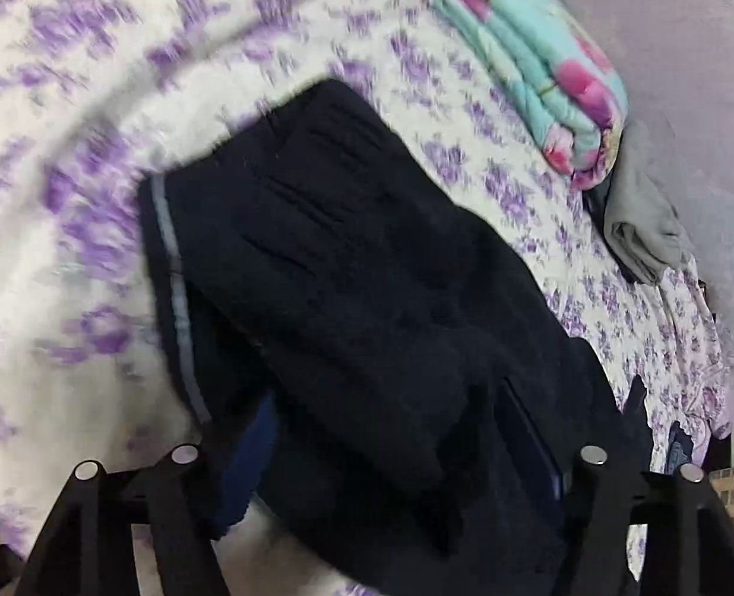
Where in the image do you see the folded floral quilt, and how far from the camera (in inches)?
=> (535, 61), 13.6 in
